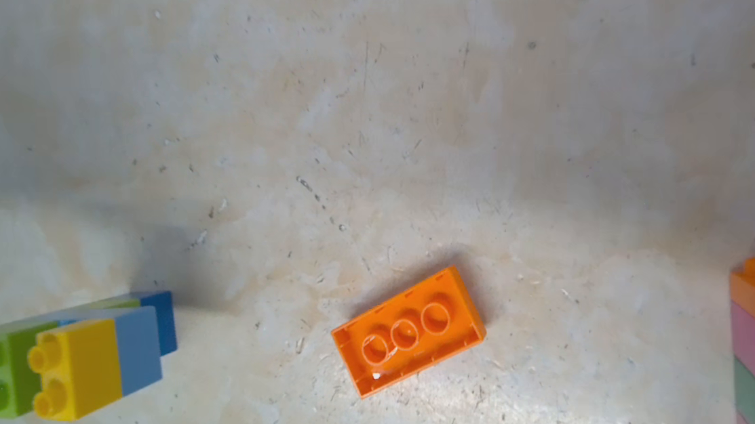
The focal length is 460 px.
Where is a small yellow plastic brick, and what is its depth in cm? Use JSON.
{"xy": [74, 353], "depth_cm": 17.4}
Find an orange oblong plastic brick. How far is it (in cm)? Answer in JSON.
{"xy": [427, 322], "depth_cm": 19.3}
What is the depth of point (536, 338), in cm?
19.2
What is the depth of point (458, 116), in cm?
19.7
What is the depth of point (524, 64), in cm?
18.9
